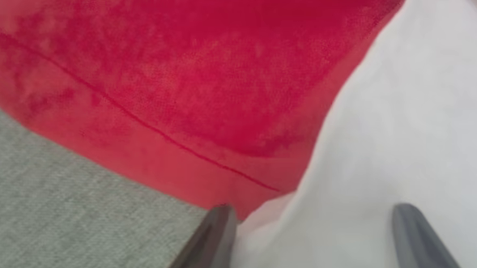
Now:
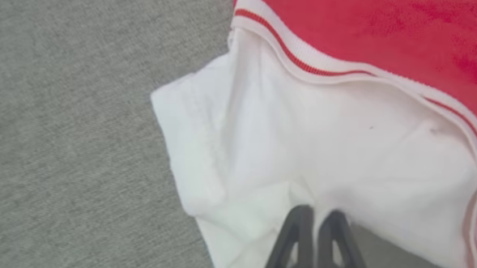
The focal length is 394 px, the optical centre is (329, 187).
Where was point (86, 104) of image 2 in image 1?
out of view
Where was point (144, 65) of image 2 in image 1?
out of view
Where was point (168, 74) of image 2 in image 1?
out of view
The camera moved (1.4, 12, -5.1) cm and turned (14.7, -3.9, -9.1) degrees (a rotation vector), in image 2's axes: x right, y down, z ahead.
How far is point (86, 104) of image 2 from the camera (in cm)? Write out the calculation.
In image 1: out of view, so can't triangulate
Estimated depth ≈ 15.7 cm
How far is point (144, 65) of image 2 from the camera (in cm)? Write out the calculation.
In image 1: out of view, so can't triangulate
Estimated depth ≈ 16.4 cm
